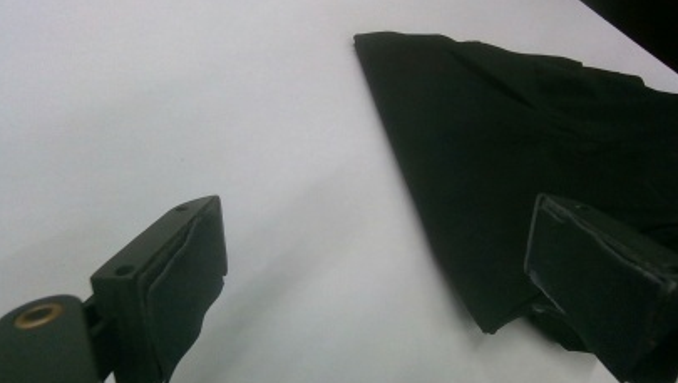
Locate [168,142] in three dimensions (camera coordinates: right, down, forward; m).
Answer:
(-0.078, -0.022, 0.165)

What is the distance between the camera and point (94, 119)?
15.9 cm

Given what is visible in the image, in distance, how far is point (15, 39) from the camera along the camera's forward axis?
0.166m

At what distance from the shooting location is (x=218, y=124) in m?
0.179

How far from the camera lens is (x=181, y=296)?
7.3cm

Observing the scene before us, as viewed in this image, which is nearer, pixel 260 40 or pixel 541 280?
pixel 541 280

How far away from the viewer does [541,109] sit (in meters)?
0.271

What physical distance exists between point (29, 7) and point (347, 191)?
0.182 meters

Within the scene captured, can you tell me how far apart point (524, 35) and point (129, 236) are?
14.17 inches

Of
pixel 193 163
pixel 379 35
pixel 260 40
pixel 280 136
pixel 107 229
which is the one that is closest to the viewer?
pixel 107 229

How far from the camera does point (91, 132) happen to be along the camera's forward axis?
15.6 cm

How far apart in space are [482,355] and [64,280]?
0.170 m

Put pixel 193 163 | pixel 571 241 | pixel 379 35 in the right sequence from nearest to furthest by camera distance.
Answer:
pixel 571 241, pixel 193 163, pixel 379 35

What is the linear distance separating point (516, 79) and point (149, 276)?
0.293 m

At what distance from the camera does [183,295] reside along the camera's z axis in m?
0.074

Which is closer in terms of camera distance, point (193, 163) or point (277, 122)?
point (193, 163)

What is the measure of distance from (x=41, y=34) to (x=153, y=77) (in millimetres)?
54

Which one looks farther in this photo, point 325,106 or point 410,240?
point 325,106

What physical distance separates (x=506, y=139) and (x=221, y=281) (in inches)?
8.37

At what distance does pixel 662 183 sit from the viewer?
10.32 inches

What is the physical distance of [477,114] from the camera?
0.245 meters

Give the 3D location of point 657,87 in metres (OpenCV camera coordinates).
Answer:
(0.329, -0.108, 0.373)

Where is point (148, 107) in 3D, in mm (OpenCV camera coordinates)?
(-91, -40, 171)
